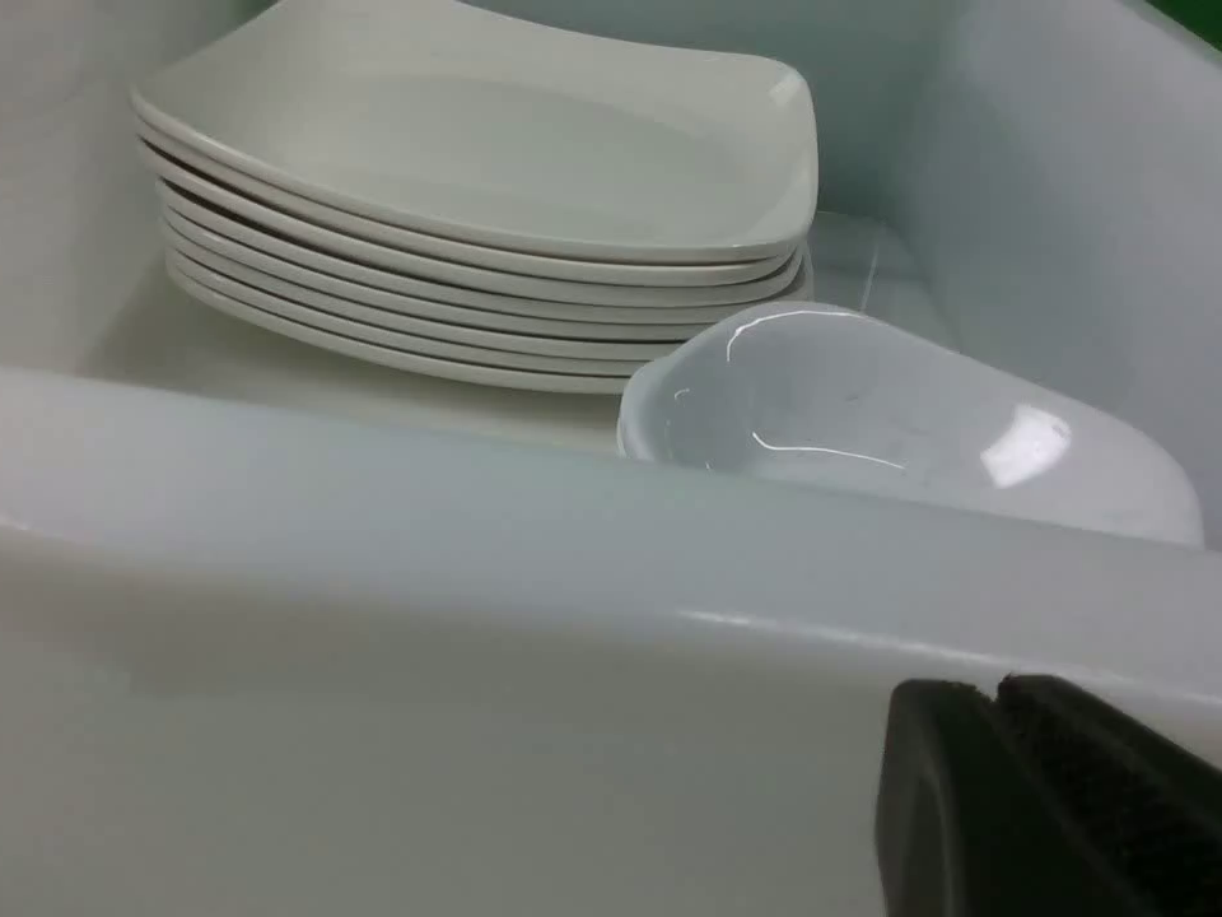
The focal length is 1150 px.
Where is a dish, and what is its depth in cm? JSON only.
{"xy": [535, 150], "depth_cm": 44.7}
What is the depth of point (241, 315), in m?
0.384
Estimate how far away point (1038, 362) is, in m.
0.426
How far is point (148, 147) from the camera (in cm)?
37.1
